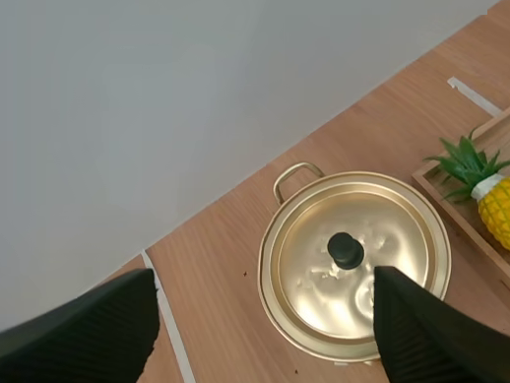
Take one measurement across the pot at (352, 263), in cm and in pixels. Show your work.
Actual size ~ 16.6 cm
Edge pixels: (334, 360), (373, 173)
Size in the image = sqrt((373 - 334)**2 + (360 - 173)**2) = 191 px
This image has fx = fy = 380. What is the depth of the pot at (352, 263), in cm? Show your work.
Distance from the camera = focal length * actual size / size in the image = 380 * 16.6 / 191 = 33.0 cm
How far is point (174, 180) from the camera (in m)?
0.443
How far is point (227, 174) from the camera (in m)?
0.481
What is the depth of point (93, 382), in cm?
8.3
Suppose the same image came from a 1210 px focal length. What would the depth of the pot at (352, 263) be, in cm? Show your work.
Distance from the camera = focal length * actual size / size in the image = 1210 * 16.6 / 191 = 105.2 cm
